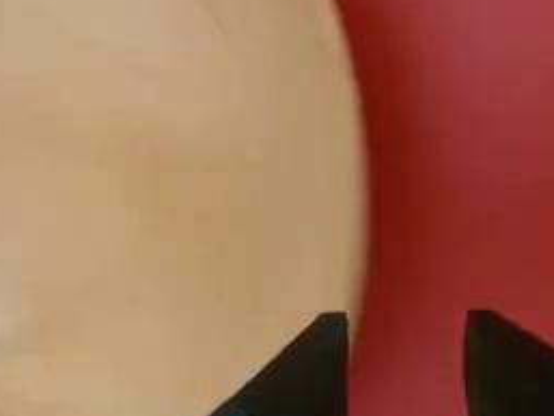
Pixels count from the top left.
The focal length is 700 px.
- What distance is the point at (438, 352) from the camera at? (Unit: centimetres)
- 17.7 centimetres
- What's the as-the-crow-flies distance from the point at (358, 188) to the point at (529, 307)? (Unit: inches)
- 2.0 inches
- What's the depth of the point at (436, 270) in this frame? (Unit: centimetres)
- 17.4 centimetres
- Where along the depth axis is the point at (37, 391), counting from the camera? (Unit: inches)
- 9.1 inches
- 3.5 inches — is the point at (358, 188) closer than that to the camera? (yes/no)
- no
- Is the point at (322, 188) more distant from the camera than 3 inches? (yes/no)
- yes
